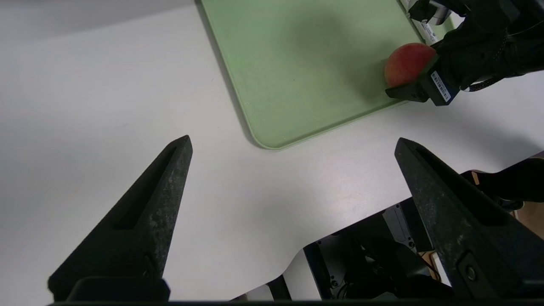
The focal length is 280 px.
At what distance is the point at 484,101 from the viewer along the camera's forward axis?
18.26 inches

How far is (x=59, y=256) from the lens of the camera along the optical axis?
12.70 inches

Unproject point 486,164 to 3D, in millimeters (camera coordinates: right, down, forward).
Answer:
(363, 16, 457)

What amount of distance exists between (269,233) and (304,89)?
208 millimetres

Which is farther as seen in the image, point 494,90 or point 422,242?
point 422,242

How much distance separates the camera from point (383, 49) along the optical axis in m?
0.43

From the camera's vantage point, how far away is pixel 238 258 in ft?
1.20

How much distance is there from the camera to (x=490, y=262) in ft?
0.23

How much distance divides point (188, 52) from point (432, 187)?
0.35 meters

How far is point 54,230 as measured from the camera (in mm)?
323

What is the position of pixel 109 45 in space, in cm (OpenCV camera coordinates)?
(-20.9, -14.1, 34.8)

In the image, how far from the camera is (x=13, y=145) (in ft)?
1.05

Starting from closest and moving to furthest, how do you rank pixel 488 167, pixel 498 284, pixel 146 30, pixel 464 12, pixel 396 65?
pixel 498 284
pixel 464 12
pixel 146 30
pixel 396 65
pixel 488 167

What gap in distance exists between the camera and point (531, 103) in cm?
48.4

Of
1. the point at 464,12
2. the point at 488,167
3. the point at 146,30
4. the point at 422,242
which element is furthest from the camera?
the point at 422,242

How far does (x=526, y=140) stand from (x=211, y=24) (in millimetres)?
561

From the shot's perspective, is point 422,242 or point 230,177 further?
point 422,242

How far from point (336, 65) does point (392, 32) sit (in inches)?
4.55

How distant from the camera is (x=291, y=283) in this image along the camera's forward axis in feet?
1.45

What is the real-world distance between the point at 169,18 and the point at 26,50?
17.4 centimetres

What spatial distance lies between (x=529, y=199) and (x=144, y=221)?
2.372 feet

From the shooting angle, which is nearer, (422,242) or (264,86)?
(264,86)

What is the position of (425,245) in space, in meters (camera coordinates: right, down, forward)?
(0.311, 0.184, 0.551)
